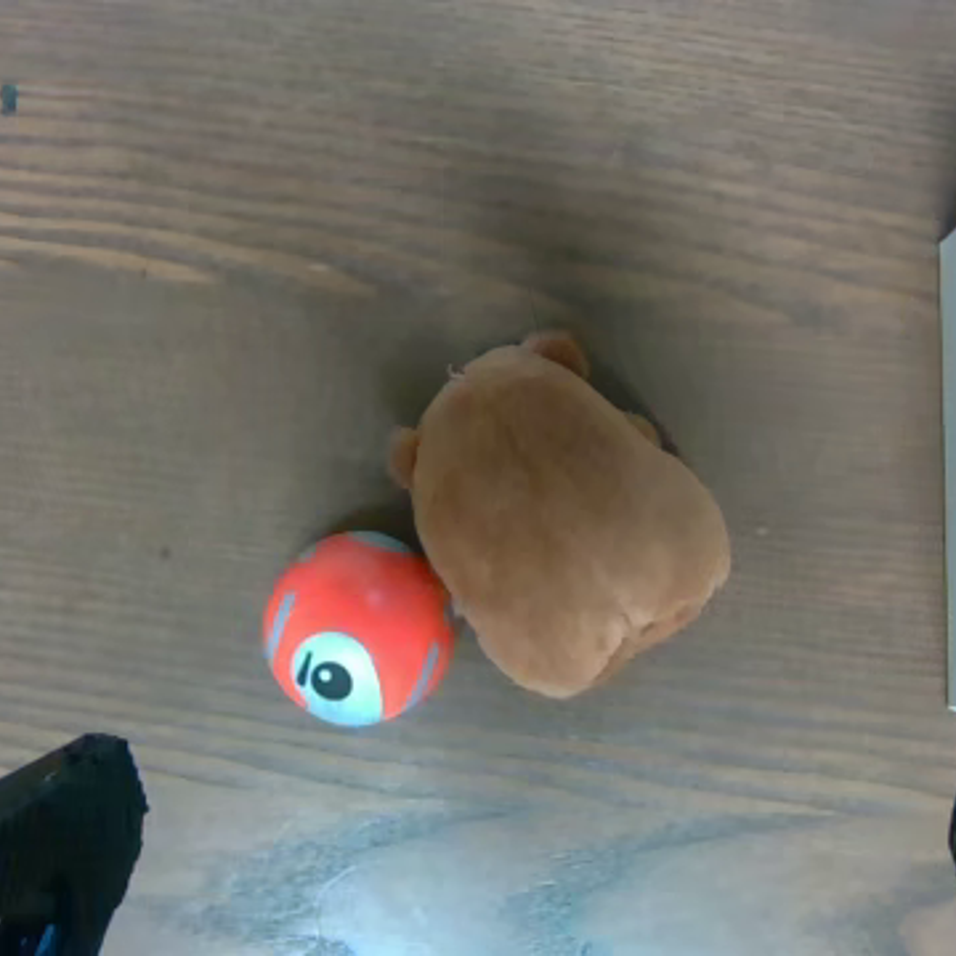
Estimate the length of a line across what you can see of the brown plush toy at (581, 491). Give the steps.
Real span ~ 7.2 cm
Edges: (447, 581), (657, 441)
Span in pixels = sqrt((657 - 447)**2 + (581 - 441)**2) = 252 px
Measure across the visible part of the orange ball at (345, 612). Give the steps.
Real span ~ 5.6 cm
Edges: (306, 553), (409, 708)
Span in pixels = sqrt((409 - 306)**2 + (708 - 553)**2) = 186 px
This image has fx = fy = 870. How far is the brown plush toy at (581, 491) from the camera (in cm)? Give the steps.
Distance from the camera = focal length * real span / span in pixels = 870 * 7.2 / 252 = 24.9 cm
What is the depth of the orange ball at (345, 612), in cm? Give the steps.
Distance from the camera = focal length * real span / span in pixels = 870 * 5.6 / 186 = 26.2 cm
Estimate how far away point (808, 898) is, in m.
0.29
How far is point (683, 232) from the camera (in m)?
0.34
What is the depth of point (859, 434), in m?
0.33
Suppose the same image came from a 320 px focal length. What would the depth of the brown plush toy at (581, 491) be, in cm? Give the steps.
Distance from the camera = focal length * real span / span in pixels = 320 * 7.2 / 252 = 9.1 cm
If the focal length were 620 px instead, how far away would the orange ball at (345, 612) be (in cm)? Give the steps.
Distance from the camera = focal length * real span / span in pixels = 620 * 5.6 / 186 = 18.7 cm
